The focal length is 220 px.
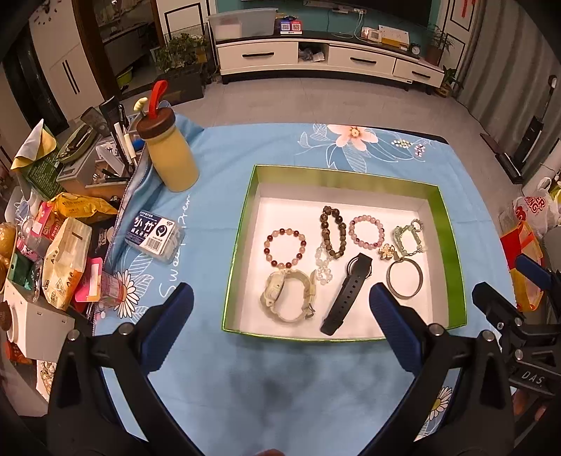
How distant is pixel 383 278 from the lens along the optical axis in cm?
26.9

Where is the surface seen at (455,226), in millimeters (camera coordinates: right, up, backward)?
(330, -8, -308)

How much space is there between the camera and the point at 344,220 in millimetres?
316

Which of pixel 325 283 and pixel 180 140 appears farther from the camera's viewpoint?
pixel 180 140

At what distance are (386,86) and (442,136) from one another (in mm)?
726

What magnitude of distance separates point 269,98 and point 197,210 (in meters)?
1.319

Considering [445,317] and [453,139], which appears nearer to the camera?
[445,317]

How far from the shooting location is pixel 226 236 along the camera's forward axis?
307 millimetres

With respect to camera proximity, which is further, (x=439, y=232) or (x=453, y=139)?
(x=453, y=139)

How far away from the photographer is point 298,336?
0.774 ft

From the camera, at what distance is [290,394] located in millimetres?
200

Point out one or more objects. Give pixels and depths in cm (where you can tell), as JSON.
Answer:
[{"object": "small blue-labelled case", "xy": [154, 236], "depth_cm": 27.2}, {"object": "red bead bracelet", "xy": [285, 243]}, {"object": "dark bead bracelet", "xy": [332, 232]}, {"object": "pale watch", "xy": [288, 300], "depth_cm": 25.7}, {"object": "metal bangle", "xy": [405, 278]}, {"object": "green chain bracelet", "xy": [409, 239]}]

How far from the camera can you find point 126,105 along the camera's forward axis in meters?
1.519

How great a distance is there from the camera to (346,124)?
1.187m

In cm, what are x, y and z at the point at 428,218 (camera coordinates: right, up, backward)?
(23.6, 0.6, -28.4)

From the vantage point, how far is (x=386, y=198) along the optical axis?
0.302 meters

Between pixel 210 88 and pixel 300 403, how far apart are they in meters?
1.915

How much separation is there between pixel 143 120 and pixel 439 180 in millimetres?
560
